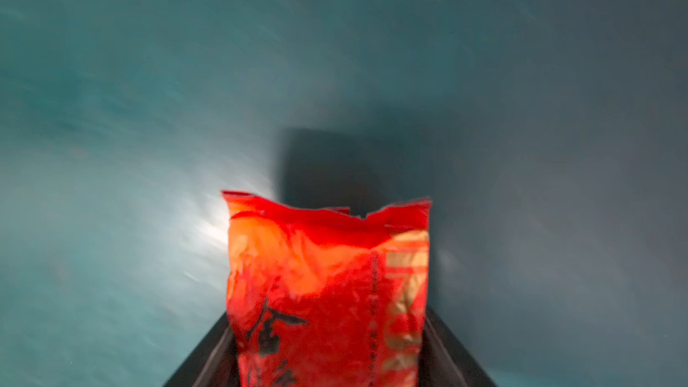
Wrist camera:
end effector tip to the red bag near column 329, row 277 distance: 3.6cm
